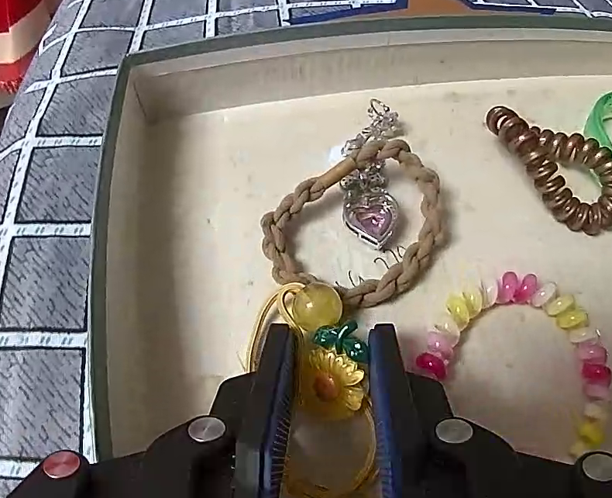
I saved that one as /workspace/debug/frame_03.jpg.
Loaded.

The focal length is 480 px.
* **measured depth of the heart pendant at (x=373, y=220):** 15.1 centimeters
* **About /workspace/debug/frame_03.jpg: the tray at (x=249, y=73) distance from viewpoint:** 17.7 centimeters
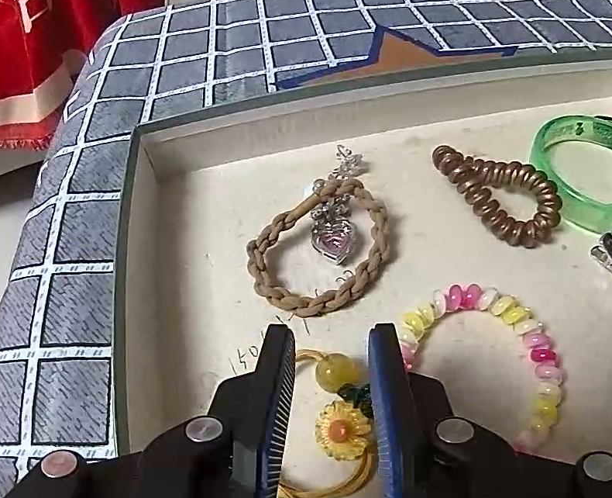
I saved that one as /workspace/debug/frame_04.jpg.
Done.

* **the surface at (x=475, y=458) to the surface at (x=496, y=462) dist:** 0.4 centimeters
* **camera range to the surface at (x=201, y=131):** 21.9 centimeters
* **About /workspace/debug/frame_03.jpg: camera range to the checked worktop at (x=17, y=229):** 15.8 centimeters
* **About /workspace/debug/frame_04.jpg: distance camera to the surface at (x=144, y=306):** 17.3 centimeters
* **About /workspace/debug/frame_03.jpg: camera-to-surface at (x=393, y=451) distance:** 7.6 centimeters
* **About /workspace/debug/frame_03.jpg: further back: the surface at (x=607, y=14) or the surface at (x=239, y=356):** The surface at (x=607, y=14)
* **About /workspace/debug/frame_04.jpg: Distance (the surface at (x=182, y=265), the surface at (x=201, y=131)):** 6.6 centimeters
